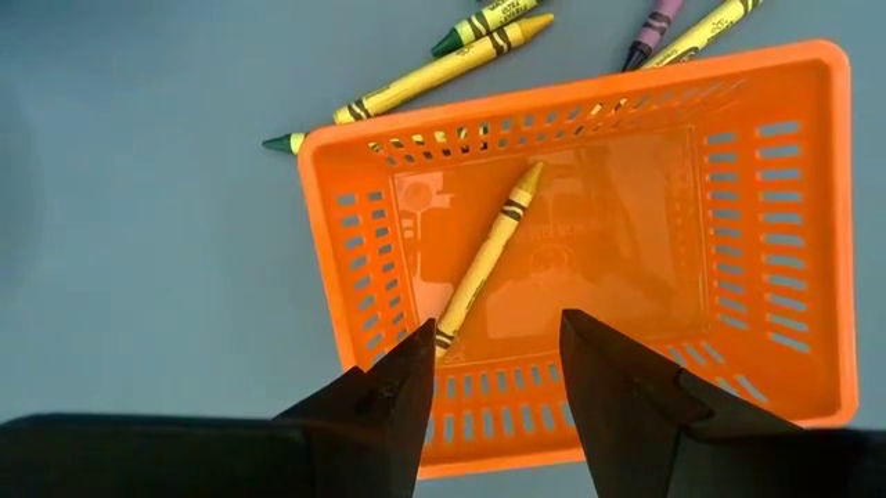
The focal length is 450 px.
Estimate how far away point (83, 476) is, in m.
0.04
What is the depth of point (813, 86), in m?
0.12
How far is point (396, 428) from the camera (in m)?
0.06
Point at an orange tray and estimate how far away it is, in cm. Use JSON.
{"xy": [348, 263], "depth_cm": 13.9}
